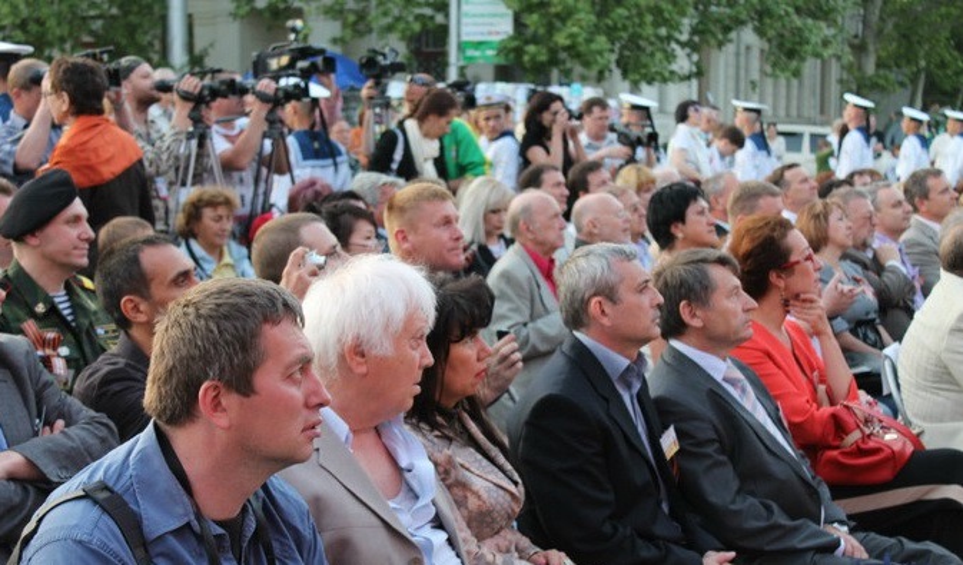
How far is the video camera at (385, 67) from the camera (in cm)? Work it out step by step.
Edge pixels: (358, 64), (405, 65)
Real size ≈ 34.9 cm
Size in the image = √((405 - 358)² + (65 - 64)²) = 47 px
Focal length ≈ 1510 px
Depth = focal length · real size / size in the image = 1510 · 34.9 / 47 = 1121.3 cm
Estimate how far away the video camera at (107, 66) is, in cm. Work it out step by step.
Edge pixels: (82, 51), (120, 86)
Real size ≈ 29.2 cm
Size in the image = √((120 - 82)² + (86 - 51)²) = 52 px
Depth = focal length · real size / size in the image = 1510 · 29.2 / 52 = 847.9 cm
